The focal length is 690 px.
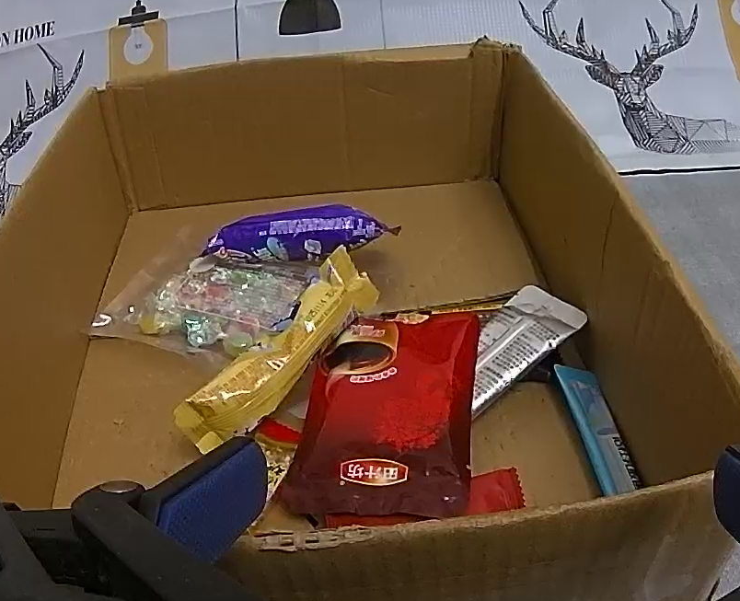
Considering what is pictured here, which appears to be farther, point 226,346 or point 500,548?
point 226,346

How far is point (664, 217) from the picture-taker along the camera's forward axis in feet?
1.561

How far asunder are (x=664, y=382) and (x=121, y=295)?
0.998 ft

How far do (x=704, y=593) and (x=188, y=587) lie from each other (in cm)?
16.0

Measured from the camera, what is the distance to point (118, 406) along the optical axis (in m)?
0.339

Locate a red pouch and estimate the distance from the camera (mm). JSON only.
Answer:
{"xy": [397, 414], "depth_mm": 288}

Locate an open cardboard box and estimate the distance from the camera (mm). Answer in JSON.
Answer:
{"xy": [682, 313], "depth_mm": 220}

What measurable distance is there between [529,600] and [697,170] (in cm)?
47.2

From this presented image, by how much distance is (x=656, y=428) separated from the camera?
0.245 metres

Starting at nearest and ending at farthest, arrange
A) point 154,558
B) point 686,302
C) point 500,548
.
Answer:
point 154,558 → point 500,548 → point 686,302

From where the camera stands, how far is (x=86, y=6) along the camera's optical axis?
1.936ft

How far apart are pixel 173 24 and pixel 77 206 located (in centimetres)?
29.4

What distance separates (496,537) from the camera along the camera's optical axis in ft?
0.476

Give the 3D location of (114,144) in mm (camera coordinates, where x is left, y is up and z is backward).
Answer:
(177, 103, -440)

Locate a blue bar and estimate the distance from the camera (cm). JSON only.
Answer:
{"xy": [595, 423], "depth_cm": 29.0}

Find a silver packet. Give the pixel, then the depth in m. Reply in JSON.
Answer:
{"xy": [526, 345], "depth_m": 0.315}

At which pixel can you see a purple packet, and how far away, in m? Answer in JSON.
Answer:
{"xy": [295, 230], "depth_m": 0.377}

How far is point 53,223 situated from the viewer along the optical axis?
1.130 feet

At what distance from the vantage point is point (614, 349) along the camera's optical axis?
287mm

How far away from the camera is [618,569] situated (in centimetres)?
15.5

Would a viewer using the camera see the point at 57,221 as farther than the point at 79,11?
No

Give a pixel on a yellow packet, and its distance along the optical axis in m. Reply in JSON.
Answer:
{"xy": [277, 368], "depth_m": 0.303}

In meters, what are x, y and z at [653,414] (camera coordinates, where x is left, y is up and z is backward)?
(-0.109, -0.045, -0.249)
